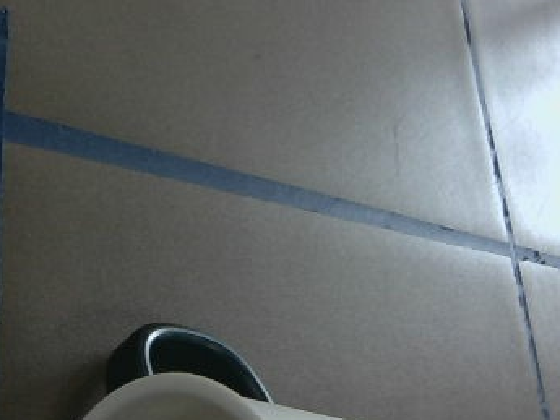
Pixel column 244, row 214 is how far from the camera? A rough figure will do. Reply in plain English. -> Relative to the camera, pixel column 244, row 214 sits at a depth of 310 mm.
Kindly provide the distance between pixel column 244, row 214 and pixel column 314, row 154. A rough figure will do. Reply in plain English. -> As the crow flies, pixel column 244, row 214 to pixel column 314, row 154 is 67 mm.
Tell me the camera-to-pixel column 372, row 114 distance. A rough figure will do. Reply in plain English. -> The distance between the lens and pixel column 372, row 114 is 417 mm.
